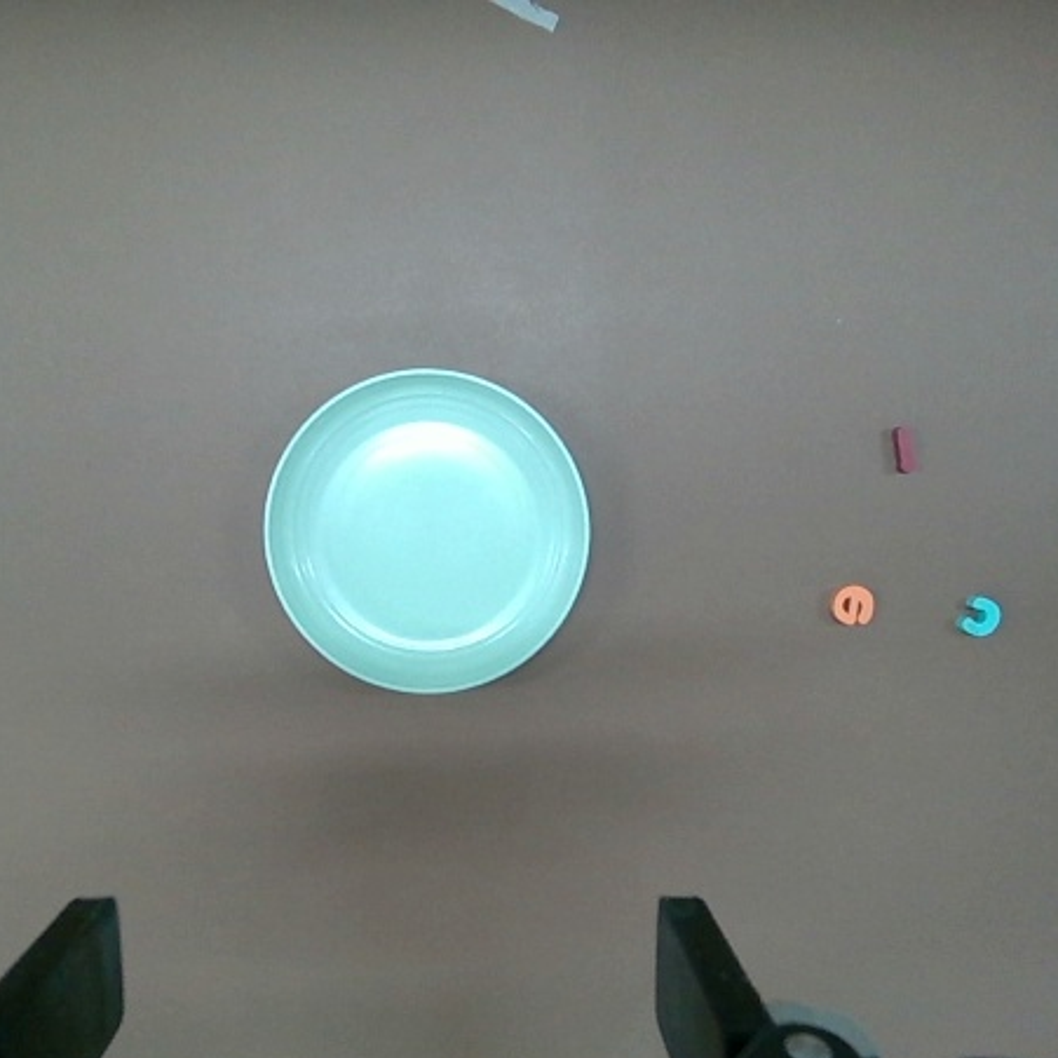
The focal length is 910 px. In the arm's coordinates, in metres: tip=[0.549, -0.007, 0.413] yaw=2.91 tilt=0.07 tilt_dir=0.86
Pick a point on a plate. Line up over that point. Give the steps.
Plate: pixel (428, 533)
Spot straight below the gripper: (455, 570)
Offset right in the picture ≈ -0.017 m
Offset up in the picture ≈ 0.024 m
Picture right, in the arm's axes = (cos(yaw), sin(yaw)) = (cos(2.91), sin(2.91)) = (-0.973, 0.230)
Picture up, in the arm's axes = (-sin(yaw), cos(yaw)) = (-0.230, -0.973)
Move = offset right × picture right + offset up × picture up = -0.017 × (-0.973, 0.230) + 0.024 × (-0.230, -0.973) = (0.011, -0.027) m
Target = tip + move = (0.549, -0.007) + (0.011, -0.027) = (0.560, -0.034) m
Distance to move = √(0.011² + (-0.027)²) = 0.029 m
Lined up to begin with (within 0.02 m)? 0.029 ≥ 0.02, so no
